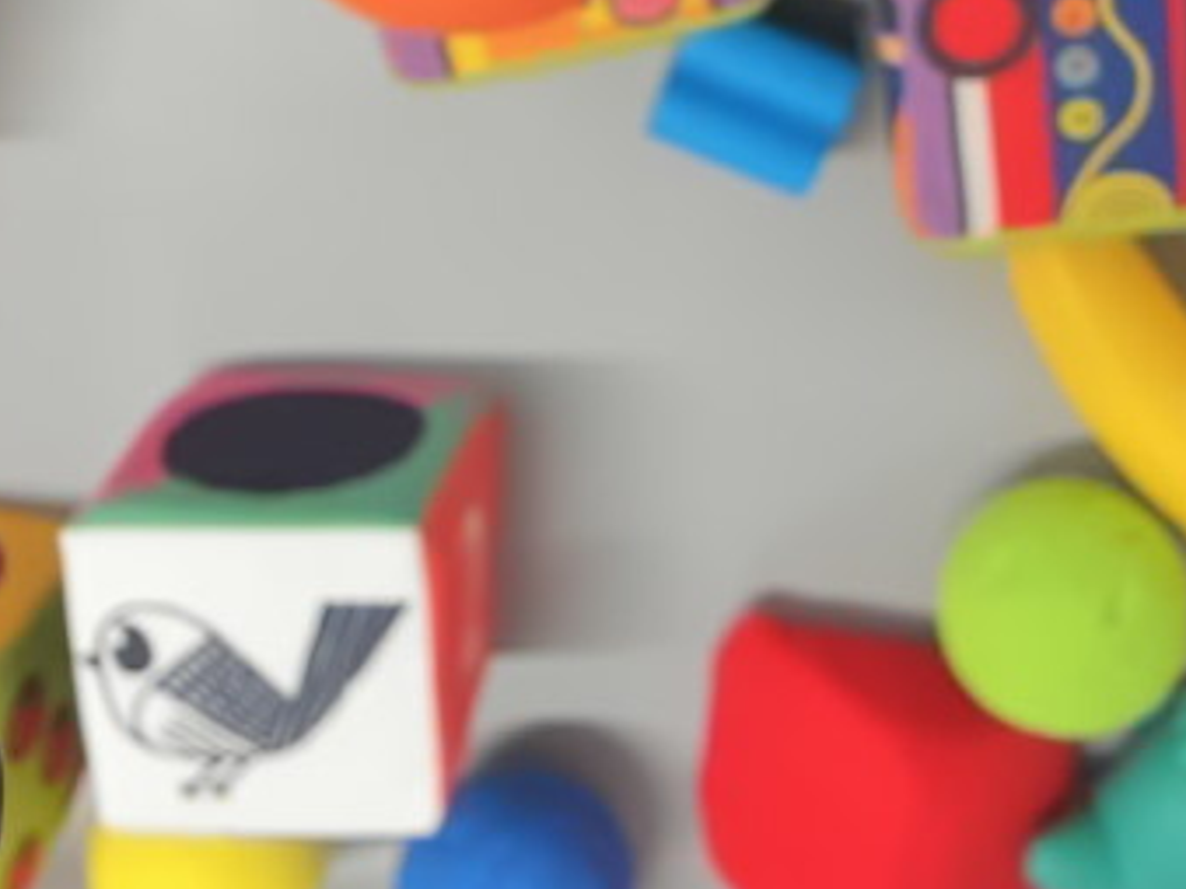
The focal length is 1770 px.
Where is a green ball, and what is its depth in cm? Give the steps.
Pixel: (1068, 603)
Endpoints: (1065, 477), (1065, 740)
Size in the image = 740 - 477 = 263 px
Real size: about 6.1 cm
Distance from the camera = focal length * real size / size in the image = 1770 * 6.1 / 263 = 41.1 cm
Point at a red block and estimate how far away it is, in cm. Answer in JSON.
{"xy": [876, 792], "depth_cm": 43.2}
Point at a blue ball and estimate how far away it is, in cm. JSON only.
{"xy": [512, 883], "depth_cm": 44.2}
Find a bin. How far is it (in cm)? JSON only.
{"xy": [239, 190], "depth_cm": 44.0}
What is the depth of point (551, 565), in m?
0.469
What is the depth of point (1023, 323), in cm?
44.4
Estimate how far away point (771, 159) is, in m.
0.399
